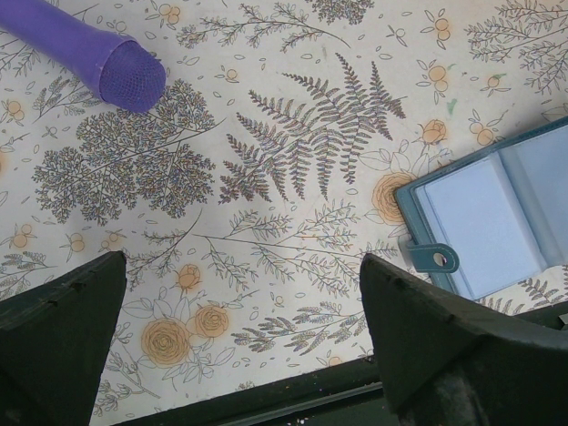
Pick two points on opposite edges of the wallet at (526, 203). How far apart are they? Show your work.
Physical size ≈ 10.0 cm
Edge pixels: (502, 141), (551, 266)
Size in pixels = sqrt((551 - 502)^2 + (266 - 141)^2) = 134 px
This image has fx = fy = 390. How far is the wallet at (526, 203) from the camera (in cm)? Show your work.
Depth = focal length * physical size / size in pixels = 390 * 10.0 / 134 = 29.1 cm
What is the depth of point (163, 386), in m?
0.314
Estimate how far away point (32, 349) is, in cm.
8.4
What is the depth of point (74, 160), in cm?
30.8
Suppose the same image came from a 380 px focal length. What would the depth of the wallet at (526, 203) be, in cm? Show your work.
Depth = focal length * physical size / size in pixels = 380 * 10.0 / 134 = 28.4 cm
